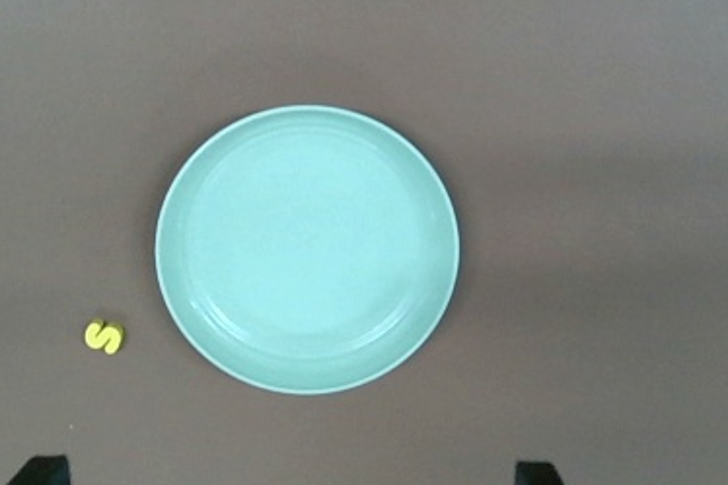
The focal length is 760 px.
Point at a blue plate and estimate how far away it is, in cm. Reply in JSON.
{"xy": [308, 248], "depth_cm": 51.3}
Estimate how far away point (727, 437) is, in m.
0.566
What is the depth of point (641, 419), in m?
0.559
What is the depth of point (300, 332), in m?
0.528
